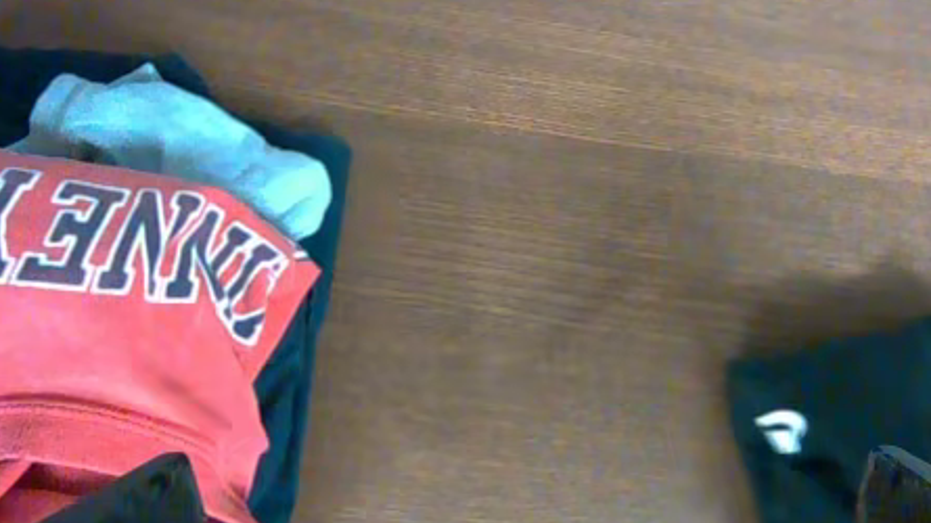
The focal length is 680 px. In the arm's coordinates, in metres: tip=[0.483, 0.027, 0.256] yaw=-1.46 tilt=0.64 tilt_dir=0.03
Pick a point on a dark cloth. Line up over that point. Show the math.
Dark cloth: at (925, 390)
Where the gripper would land: (500, 402)
Offset right in the picture ≈ 0.211 m
Offset up in the picture ≈ 0.008 m
Picture right, in the arm's axes = (cos(yaw), sin(yaw)) = (cos(-1.46), sin(-1.46)) = (0.111, -0.994)
Picture up, in the arm's axes = (-sin(yaw), cos(yaw)) = (0.994, 0.111)
Move = offset right · picture right + offset up · picture up = 0.211 · (0.111, -0.994) + 0.008 · (0.994, 0.111) = (0.031, -0.209) m
Goal = tip + move = (0.483, 0.027) + (0.031, -0.209) = (0.514, -0.182) m
Distance to move = √(0.031² + (-0.209)²) = 0.211 m
Already lined up (within 0.02 m)? 0.211 ≥ 0.02, so no
